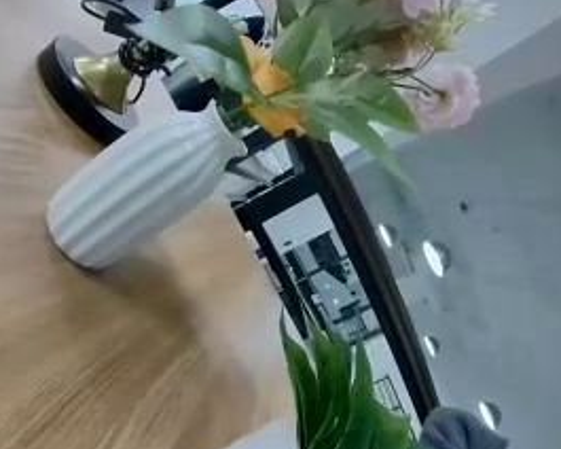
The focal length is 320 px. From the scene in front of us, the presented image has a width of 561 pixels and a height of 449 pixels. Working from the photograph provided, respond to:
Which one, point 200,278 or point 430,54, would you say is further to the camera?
point 200,278

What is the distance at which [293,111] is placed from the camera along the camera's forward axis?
0.172 m

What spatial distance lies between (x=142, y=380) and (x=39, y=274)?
9.3cm

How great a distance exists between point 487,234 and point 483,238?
144 mm

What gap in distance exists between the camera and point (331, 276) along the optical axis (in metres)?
6.737

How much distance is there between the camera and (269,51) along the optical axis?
167 millimetres

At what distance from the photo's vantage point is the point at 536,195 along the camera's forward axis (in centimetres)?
307.1

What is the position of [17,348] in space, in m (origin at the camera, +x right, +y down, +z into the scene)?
(-0.122, 0.049, 0.114)

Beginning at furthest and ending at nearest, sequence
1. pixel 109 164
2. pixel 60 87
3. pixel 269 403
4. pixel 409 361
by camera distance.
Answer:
pixel 409 361
pixel 269 403
pixel 60 87
pixel 109 164

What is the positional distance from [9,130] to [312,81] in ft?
0.652

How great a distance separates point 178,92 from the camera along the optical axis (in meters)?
1.656

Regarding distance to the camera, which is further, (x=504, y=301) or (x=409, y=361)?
(x=504, y=301)

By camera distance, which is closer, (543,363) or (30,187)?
(30,187)

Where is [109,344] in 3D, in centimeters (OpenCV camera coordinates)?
(-10.7, 6.9, 17.2)

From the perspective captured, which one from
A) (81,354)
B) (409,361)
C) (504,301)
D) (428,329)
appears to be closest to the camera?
(81,354)

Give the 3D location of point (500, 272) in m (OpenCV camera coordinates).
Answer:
(3.142, 0.508, 4.087)

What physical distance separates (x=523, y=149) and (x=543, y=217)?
752 mm

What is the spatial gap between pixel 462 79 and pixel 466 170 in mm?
4674

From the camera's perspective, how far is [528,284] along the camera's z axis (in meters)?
3.545

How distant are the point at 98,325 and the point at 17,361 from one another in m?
0.064

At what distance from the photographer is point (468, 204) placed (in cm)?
440.2

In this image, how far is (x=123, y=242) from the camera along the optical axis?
186mm

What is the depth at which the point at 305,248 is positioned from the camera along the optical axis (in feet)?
22.050
